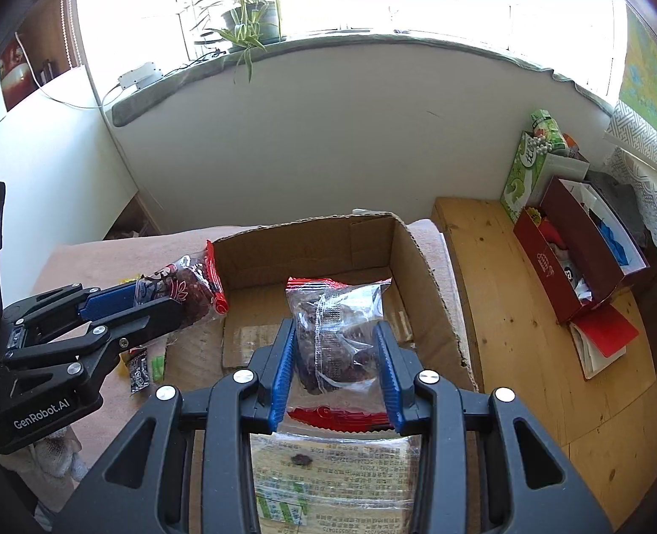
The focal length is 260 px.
How far into the scene is point x=469, y=231, counting from the camera?
Answer: Somewhere near 23.3 inches.
How far into the scene is point x=198, y=222, counting from the camera?
Answer: Somewhere near 31.6 inches.
How far into the scene is point x=375, y=345, counting from the camera?
Answer: Somewhere near 3.7 inches.
How far into the scene is point x=131, y=387, counting from the camera?
Answer: Somewhere near 6.9 inches.
How far into the scene is point x=289, y=462, counting from the camera?
Answer: Somewhere near 4.6 inches.
How far into the scene is point x=151, y=304, counting from the camera?
Answer: Somewhere near 4.1 inches.
Looking at this photo, what's the depth of point x=536, y=378?
Answer: Looks like 13.7 inches.
